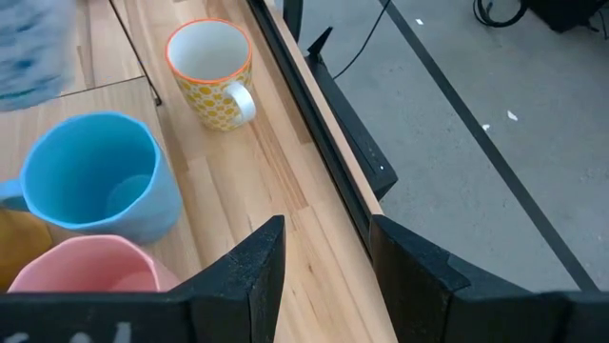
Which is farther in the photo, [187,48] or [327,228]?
[327,228]

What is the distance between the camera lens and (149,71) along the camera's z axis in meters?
0.423

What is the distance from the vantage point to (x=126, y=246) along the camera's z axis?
20.0cm

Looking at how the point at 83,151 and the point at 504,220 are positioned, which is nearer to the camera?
the point at 83,151

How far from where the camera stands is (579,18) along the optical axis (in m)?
1.874

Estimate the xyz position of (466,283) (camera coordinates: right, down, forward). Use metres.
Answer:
(0.033, 0.022, 0.061)

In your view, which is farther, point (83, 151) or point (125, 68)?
point (125, 68)

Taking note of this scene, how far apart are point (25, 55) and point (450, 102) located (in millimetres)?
1694

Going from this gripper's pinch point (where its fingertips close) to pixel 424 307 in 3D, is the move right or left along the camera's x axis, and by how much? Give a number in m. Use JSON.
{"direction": "right", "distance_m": 0.018}

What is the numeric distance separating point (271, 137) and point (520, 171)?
1.483 metres

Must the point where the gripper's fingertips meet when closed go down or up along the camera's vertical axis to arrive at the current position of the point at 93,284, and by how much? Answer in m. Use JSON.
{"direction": "down", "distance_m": 0.067}

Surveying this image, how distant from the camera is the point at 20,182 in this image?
0.659 feet

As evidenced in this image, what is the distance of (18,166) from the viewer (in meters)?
0.305

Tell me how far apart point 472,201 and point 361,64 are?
2.828ft

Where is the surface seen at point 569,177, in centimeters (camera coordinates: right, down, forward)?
(126.6, 2.5, 144.8)

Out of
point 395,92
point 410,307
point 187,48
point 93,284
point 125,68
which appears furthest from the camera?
point 395,92

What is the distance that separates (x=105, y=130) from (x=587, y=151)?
2035mm

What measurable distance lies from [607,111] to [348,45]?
1439 mm

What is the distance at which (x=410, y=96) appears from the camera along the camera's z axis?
155.7cm

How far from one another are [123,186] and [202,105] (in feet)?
0.370

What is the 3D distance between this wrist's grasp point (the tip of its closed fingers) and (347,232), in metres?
0.252

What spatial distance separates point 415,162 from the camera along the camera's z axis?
4.580ft

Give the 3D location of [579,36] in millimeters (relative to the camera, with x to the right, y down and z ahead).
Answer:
(1712, -833, 1890)

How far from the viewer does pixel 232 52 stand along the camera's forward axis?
303 mm

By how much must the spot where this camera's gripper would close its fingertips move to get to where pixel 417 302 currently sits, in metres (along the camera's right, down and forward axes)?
(0.017, 0.013, -0.036)

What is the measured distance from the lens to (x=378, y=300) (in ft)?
1.065

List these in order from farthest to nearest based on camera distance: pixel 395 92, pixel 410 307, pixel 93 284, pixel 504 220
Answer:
pixel 395 92 > pixel 504 220 > pixel 93 284 > pixel 410 307
